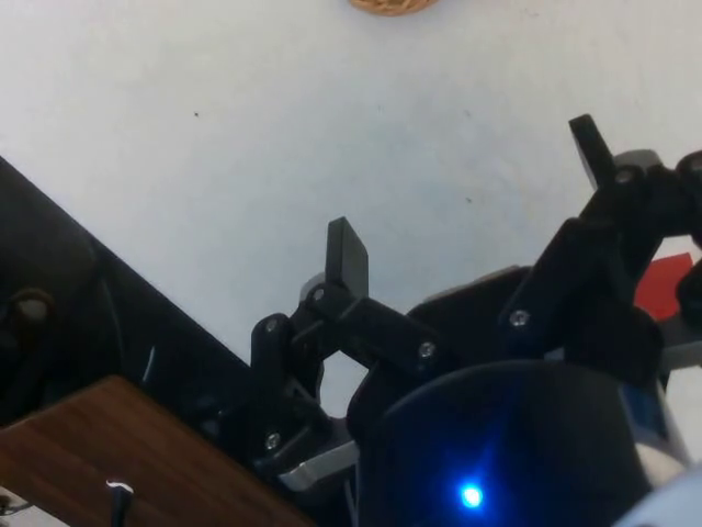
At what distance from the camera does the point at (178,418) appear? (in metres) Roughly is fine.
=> 0.82 m or so.
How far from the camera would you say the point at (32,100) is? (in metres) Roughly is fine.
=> 0.49 m.
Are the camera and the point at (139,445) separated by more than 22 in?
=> Yep
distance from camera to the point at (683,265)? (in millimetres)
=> It's 484 mm away.
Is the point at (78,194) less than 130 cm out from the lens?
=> Yep
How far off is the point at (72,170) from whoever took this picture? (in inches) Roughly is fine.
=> Roughly 21 in from the viewpoint.
